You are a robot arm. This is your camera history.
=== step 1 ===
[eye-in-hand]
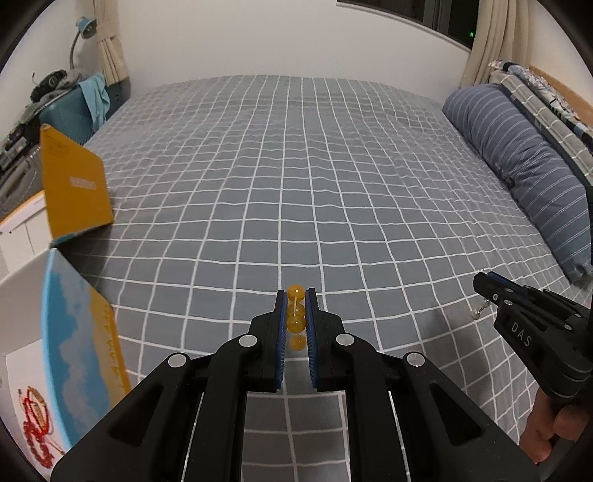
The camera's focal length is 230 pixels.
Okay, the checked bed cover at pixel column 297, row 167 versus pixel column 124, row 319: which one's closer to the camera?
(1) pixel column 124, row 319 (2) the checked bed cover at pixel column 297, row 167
1
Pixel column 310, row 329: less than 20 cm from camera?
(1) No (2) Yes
2
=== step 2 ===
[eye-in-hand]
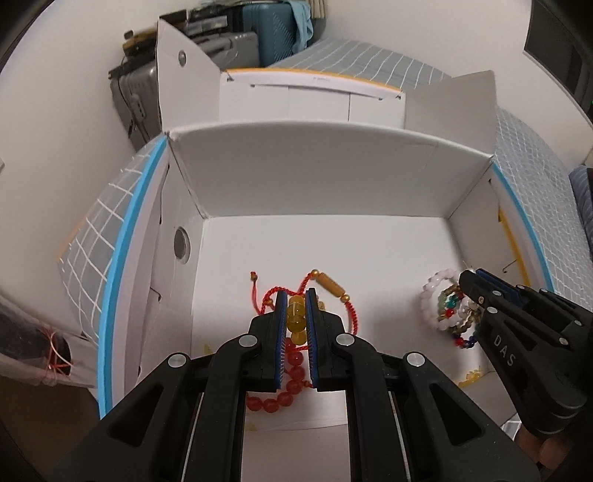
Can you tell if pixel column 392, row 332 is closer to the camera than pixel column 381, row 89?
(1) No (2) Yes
2
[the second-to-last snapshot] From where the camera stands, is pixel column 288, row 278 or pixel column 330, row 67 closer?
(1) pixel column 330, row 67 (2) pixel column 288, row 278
2
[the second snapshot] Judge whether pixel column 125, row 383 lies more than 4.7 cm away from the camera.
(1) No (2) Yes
2
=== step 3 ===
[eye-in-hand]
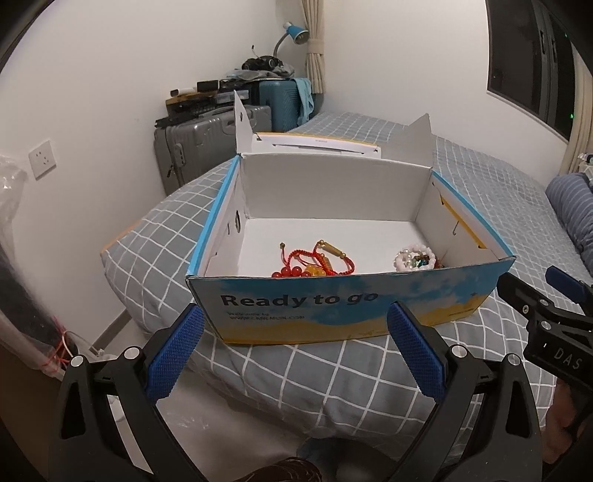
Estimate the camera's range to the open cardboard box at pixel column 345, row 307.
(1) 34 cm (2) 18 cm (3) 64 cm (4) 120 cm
2
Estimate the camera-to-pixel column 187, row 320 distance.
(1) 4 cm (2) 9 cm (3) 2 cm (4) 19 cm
2
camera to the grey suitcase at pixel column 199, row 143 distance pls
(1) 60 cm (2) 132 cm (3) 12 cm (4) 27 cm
1
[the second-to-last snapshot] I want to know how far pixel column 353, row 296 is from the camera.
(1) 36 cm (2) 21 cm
2
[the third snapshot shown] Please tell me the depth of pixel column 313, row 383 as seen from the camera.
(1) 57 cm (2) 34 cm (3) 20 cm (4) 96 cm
3
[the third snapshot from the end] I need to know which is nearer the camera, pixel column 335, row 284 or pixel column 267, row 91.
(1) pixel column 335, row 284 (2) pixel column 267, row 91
1
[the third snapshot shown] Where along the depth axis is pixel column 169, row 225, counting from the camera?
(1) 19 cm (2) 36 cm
2
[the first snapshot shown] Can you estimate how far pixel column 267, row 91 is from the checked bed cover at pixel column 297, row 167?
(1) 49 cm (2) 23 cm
1
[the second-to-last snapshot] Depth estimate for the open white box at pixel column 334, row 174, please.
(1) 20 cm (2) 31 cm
1
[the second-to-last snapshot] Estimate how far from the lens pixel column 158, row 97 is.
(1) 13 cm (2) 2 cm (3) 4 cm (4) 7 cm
1
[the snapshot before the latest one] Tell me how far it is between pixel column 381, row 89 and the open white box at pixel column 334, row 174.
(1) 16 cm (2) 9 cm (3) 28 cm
3
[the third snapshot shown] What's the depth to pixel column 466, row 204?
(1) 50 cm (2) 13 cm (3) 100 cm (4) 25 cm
4
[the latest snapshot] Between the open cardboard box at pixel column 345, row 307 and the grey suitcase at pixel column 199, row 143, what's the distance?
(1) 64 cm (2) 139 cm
1
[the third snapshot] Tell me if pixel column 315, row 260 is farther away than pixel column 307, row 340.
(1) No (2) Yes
2
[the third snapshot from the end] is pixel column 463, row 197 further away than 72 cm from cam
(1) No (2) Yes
1
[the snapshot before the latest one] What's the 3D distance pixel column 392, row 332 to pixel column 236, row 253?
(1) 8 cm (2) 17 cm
2
